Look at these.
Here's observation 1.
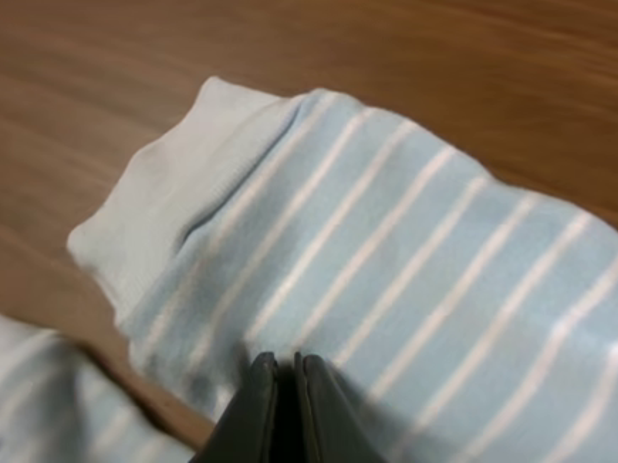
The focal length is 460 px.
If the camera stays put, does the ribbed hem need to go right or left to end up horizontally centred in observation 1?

Right.

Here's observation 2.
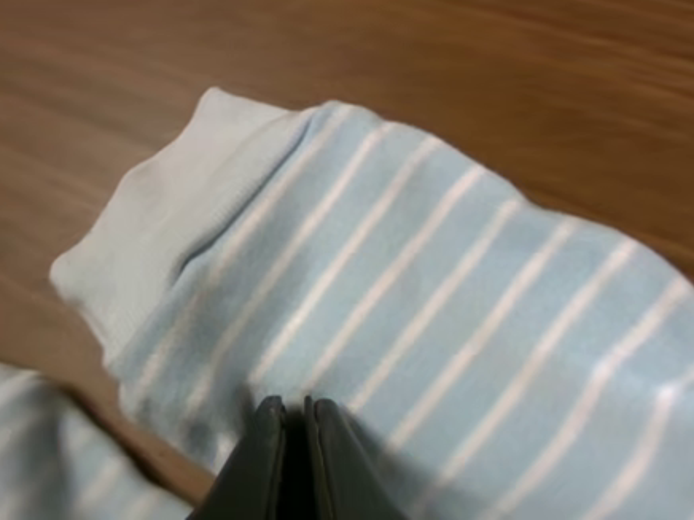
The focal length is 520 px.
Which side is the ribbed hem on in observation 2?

Left.

